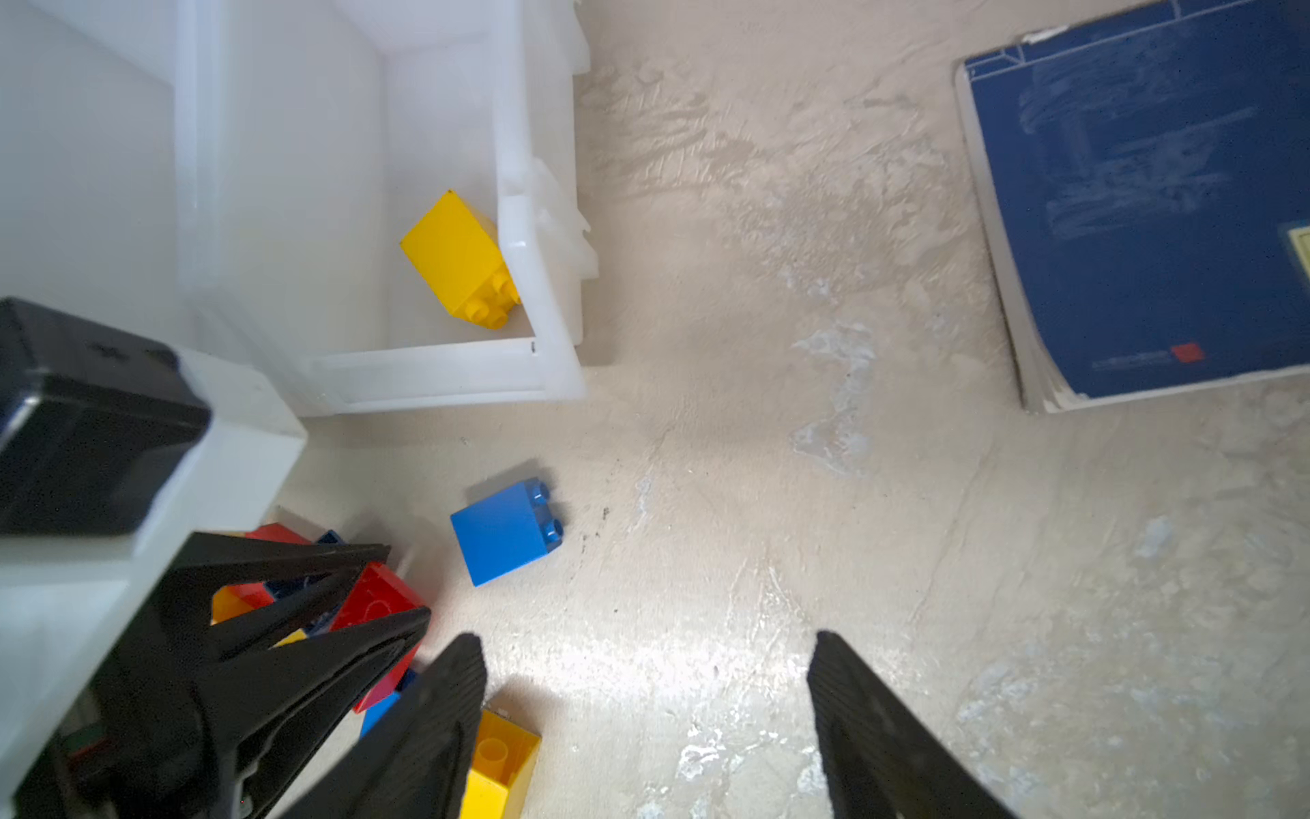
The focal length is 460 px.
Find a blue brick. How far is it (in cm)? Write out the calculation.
Pixel: (507, 530)
Endpoints: (462, 551), (550, 510)
Size in the image = √((550 − 462)² + (551 − 510)²) = 97 px
Physical size ≈ 4.2 cm
Distance from the camera = focal length × physical size ÷ size in the image = 460 × 4.2 ÷ 97 = 19.9 cm
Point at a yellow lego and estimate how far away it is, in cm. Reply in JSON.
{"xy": [452, 248], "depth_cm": 18.8}
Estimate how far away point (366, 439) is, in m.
0.234
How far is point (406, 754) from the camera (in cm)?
6.6
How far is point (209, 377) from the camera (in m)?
0.098
